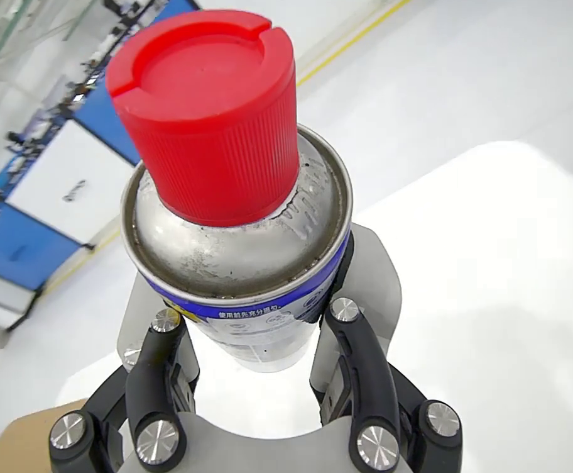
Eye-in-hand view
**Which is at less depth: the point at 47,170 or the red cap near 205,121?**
the red cap near 205,121

